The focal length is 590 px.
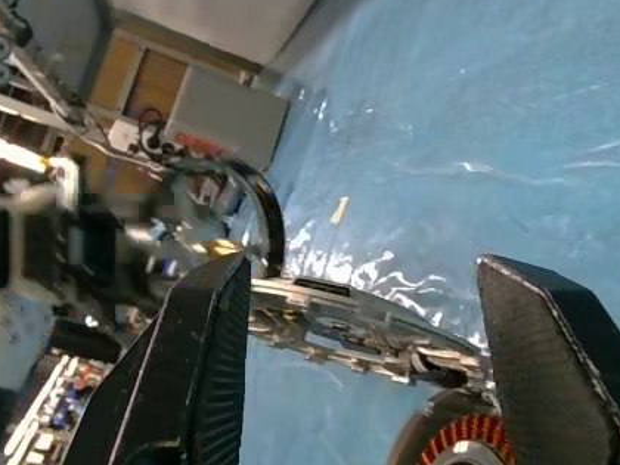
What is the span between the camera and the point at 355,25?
2.238ft

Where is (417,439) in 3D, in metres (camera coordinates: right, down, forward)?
(0.037, 0.073, 0.207)

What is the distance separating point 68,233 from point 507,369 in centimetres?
23.6

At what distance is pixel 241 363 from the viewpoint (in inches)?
3.32

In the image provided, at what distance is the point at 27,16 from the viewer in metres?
0.762

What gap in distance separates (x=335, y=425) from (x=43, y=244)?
0.197 metres

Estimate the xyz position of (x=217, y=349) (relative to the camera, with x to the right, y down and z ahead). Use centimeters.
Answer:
(-1.2, 1.5, 7.4)

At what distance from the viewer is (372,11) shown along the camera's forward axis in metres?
0.630

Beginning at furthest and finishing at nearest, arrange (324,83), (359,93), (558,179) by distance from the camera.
1. (324,83)
2. (359,93)
3. (558,179)

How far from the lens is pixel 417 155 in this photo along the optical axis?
37.9 cm

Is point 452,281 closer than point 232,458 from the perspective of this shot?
No

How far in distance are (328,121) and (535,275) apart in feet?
1.869

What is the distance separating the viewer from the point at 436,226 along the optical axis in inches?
12.63

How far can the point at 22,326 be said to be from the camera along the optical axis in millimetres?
323

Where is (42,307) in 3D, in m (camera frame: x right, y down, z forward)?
(-0.152, 0.043, 0.328)

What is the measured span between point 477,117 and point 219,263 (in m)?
0.260

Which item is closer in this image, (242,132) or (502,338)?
(502,338)

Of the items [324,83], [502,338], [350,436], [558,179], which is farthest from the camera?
[324,83]

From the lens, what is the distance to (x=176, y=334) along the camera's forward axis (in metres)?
0.072

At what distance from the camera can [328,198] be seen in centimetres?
53.6

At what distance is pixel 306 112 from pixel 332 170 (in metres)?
0.245

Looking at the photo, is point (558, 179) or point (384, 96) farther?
point (384, 96)
